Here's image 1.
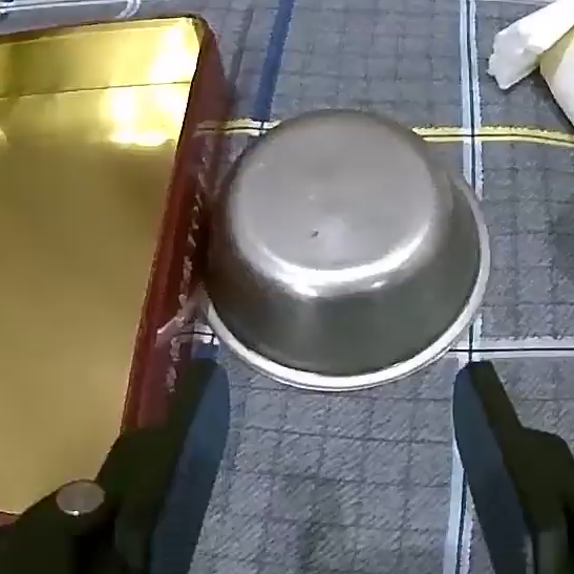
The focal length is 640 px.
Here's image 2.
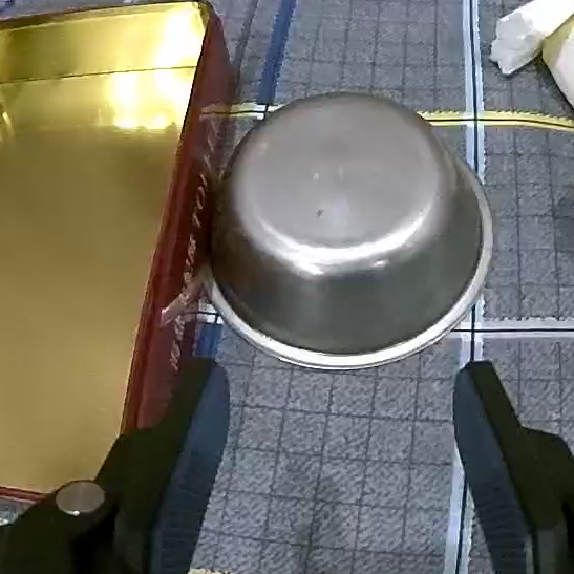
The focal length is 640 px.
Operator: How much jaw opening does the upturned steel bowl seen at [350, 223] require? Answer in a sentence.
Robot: The upturned steel bowl seen at [350, 223] measures 11.7 cm across.
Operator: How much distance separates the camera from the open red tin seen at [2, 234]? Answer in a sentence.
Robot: From where the picture was taken, the open red tin seen at [2, 234] is about 28.6 cm away.
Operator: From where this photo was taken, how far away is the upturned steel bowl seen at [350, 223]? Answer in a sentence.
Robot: In this image, the depth of the upturned steel bowl seen at [350, 223] is roughly 23.3 cm.
